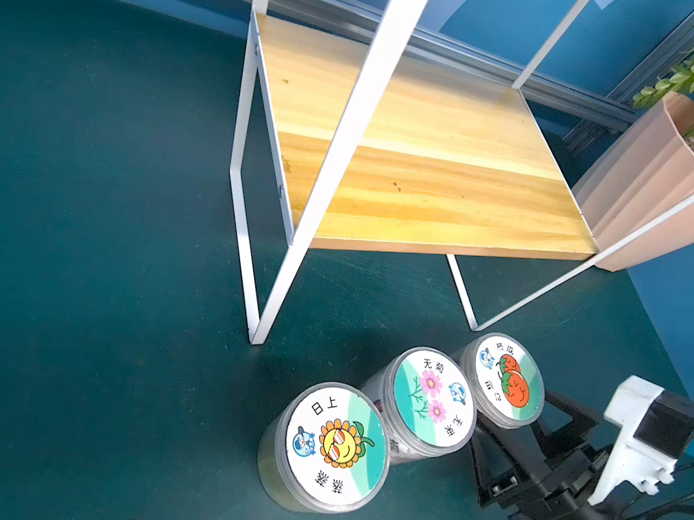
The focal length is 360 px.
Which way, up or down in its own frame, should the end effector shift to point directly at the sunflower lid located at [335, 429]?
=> down
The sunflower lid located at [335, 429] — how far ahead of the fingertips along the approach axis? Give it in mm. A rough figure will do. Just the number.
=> 125
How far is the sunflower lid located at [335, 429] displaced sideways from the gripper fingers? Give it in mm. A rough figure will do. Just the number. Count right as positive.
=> 5
